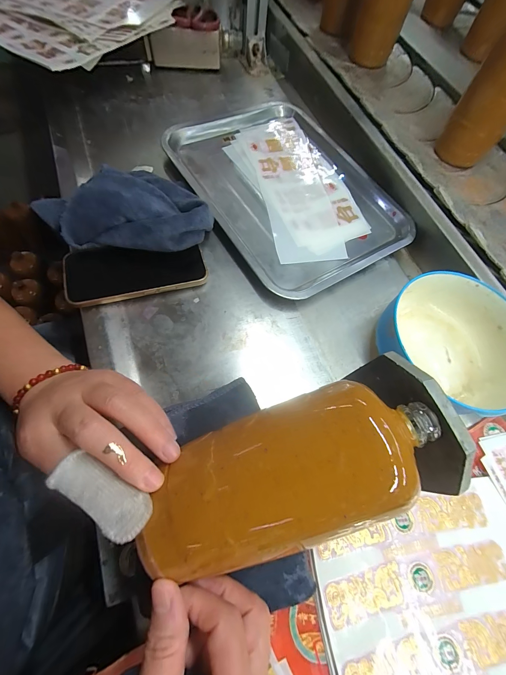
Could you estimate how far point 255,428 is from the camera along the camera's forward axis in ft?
0.56

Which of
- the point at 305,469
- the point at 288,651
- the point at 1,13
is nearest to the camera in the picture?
the point at 305,469

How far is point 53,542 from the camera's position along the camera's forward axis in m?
0.23

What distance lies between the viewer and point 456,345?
0.35 m

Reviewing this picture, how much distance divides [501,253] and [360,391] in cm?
37.4

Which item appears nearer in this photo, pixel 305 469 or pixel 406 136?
pixel 305 469

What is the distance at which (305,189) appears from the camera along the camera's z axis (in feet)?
1.42

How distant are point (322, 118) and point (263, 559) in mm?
731

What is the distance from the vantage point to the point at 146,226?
12.24 inches

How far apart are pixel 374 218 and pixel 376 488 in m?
0.40

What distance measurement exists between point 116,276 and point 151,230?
0.10 metres

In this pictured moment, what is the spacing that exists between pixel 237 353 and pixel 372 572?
23.5 cm

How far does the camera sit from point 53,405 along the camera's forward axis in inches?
7.00

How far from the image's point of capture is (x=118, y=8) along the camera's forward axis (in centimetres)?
43.8

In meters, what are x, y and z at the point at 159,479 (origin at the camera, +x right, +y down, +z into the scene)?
(-0.056, 0.085, 0.164)

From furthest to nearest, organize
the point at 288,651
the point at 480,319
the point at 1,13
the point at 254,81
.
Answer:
the point at 254,81 → the point at 1,13 → the point at 480,319 → the point at 288,651

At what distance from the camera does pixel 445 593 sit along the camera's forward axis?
0.24 metres

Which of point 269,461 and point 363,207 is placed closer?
point 269,461

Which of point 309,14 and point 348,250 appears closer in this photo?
point 348,250

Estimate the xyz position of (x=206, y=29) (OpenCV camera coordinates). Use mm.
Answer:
(-84, -558, 498)

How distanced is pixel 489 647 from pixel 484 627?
1.2 cm

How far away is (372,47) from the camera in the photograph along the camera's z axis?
54.0 centimetres

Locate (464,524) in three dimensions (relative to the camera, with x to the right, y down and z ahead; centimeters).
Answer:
(20.2, 17.8, 26.3)
